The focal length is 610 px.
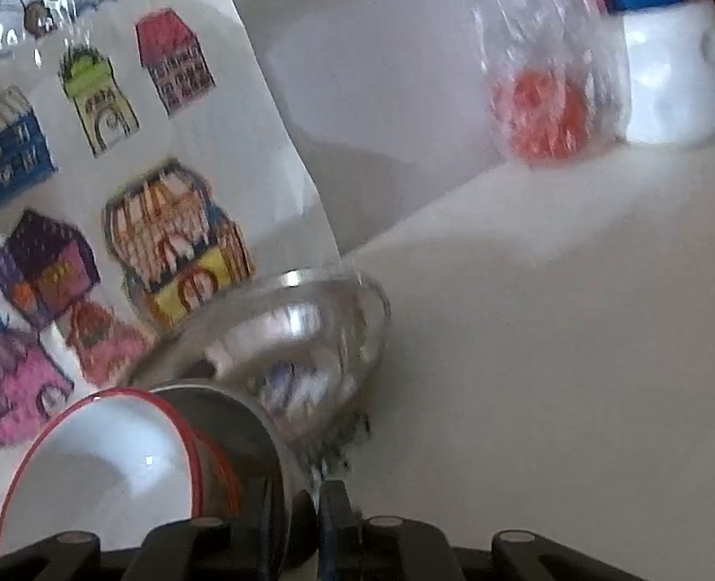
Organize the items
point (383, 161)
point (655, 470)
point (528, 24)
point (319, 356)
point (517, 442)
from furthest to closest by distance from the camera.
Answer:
1. point (383, 161)
2. point (528, 24)
3. point (319, 356)
4. point (517, 442)
5. point (655, 470)

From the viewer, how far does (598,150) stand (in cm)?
40.3

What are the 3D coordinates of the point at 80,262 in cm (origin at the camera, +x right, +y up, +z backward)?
(-16.9, 2.0, -34.3)

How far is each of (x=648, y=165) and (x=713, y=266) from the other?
0.126 meters

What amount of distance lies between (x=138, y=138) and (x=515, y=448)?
0.891 ft

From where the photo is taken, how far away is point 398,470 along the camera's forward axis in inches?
9.58

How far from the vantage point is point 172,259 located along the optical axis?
0.367m

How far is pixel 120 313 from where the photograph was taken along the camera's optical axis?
359 mm

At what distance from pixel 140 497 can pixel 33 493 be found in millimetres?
35

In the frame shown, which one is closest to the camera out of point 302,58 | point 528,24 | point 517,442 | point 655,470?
point 655,470

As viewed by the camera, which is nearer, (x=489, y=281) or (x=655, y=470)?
(x=655, y=470)

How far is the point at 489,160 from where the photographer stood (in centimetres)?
45.3

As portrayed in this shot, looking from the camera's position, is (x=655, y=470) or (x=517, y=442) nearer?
(x=655, y=470)

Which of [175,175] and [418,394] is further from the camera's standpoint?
[175,175]

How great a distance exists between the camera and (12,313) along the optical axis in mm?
325

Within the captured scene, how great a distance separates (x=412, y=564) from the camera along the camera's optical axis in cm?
8.2

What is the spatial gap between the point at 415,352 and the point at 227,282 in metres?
0.141

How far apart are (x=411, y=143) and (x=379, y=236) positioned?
7.2 cm

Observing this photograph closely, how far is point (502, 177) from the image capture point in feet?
1.423

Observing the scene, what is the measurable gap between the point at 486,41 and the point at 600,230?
0.513 ft

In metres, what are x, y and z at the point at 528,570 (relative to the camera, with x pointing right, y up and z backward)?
(0.025, -0.039, -0.077)

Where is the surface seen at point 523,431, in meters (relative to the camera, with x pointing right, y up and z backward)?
(0.069, -0.056, -0.236)

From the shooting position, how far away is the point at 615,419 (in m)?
0.222
